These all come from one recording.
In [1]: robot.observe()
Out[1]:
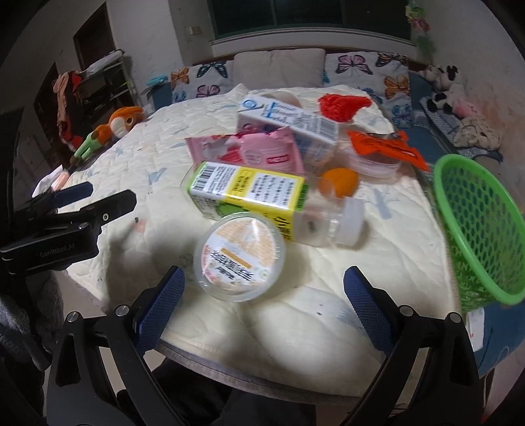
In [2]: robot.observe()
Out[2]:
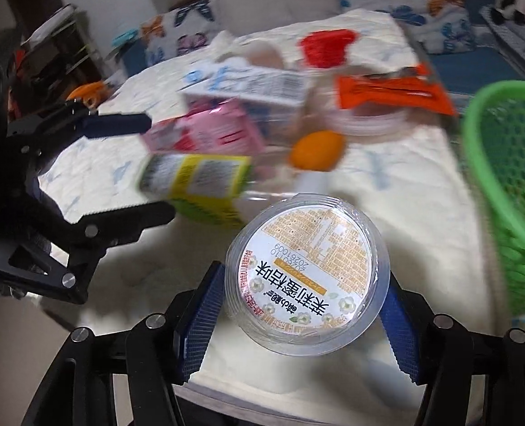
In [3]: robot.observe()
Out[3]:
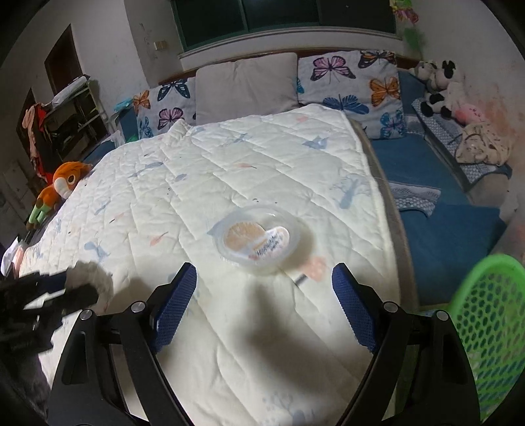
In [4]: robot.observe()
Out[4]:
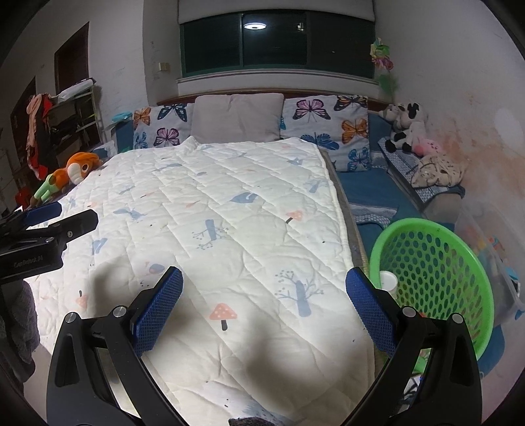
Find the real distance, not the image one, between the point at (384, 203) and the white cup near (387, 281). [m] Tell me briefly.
0.720 m or so.

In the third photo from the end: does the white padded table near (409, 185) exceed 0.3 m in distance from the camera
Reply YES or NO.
NO

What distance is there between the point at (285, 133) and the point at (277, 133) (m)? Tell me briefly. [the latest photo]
Around 0.044 m.

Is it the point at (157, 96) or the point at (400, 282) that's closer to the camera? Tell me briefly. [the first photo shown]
The point at (400, 282) is closer to the camera.

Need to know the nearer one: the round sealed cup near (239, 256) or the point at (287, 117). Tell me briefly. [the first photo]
That would be the round sealed cup near (239, 256).

